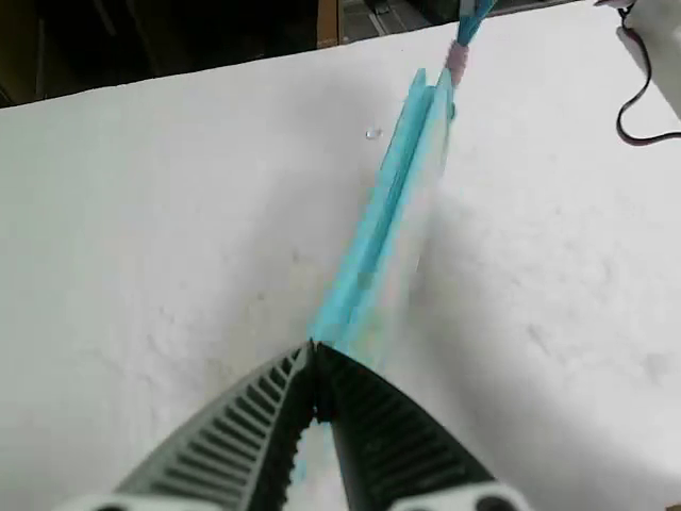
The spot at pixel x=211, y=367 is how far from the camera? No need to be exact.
342 mm

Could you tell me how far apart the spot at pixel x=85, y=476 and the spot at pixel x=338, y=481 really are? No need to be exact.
161 mm

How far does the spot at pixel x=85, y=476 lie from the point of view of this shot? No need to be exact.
305 mm

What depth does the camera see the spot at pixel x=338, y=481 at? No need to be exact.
302 mm

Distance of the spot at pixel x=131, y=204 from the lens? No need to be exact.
424 mm

